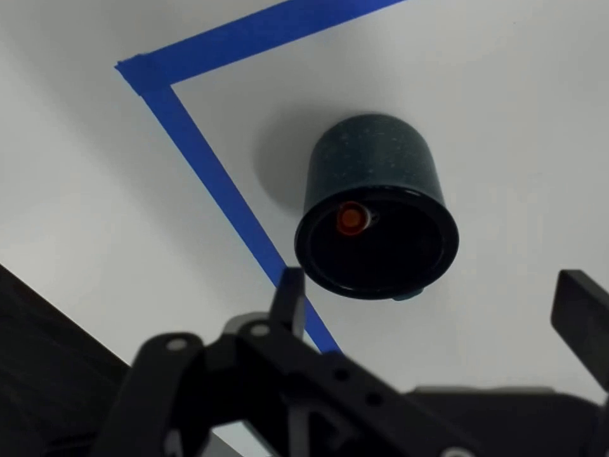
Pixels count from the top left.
The camera is separated from the cup at (372, 152) by 0.291 metres.
Checking point (272, 281) against point (599, 160), the farther from the camera turns out to be point (272, 281).
The distance separating point (599, 160) and the cup at (372, 152) is roughly 0.188 metres.
The direct distance between point (44, 249) and point (450, 359) works out to 0.440 metres.
From the viewpoint of this photo, point (450, 359) is 0.533 metres away.
